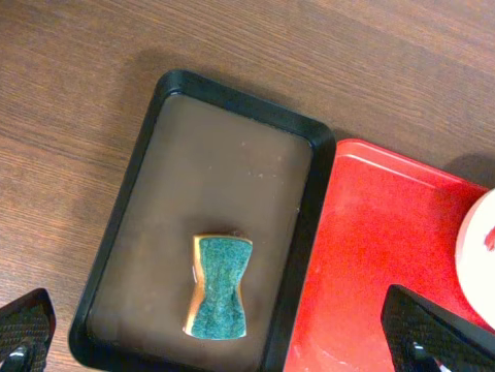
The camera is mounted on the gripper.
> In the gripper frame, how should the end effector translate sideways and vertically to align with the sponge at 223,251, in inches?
Move 0.1 in right and 4.6 in down.
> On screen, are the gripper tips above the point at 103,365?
Yes.
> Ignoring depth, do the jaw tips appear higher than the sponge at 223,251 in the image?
No.
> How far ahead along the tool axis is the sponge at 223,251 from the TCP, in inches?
About 7.1 in along the axis.
